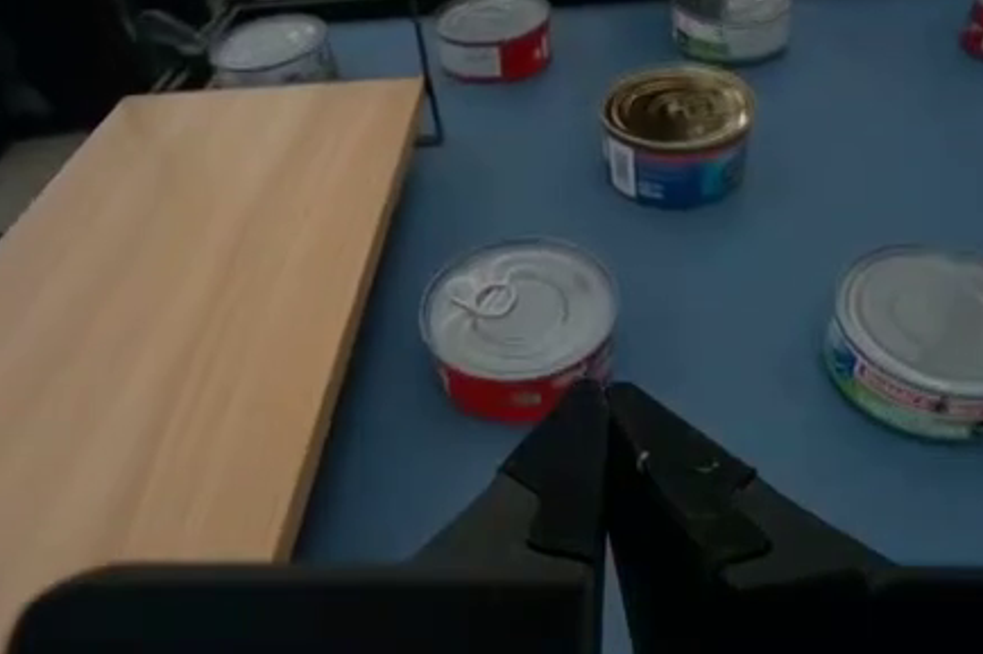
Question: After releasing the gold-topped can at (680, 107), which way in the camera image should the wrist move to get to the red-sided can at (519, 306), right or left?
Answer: Left

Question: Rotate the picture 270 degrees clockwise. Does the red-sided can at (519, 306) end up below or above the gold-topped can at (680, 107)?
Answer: Below

